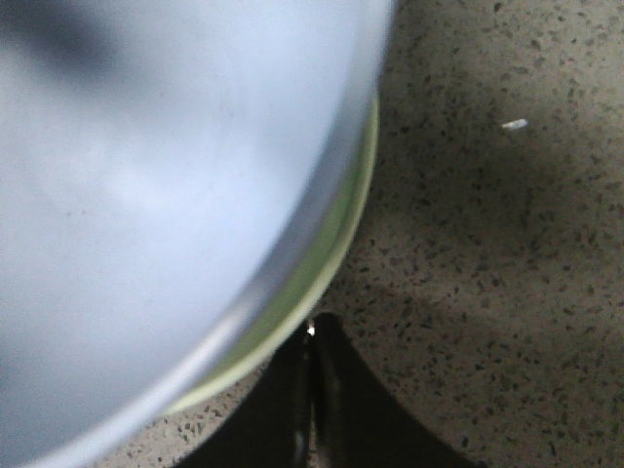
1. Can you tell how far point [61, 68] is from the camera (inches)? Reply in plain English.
Around 5.5 in.
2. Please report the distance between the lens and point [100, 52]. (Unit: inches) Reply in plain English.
Its depth is about 5.4 in.
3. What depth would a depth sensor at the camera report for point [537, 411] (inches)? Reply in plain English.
5.4 in or so.
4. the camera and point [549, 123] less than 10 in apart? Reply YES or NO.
YES
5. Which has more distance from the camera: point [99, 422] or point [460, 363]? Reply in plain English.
Point [460, 363] is the farther one.
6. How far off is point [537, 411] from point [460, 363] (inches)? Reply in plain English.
Just about 0.9 in.
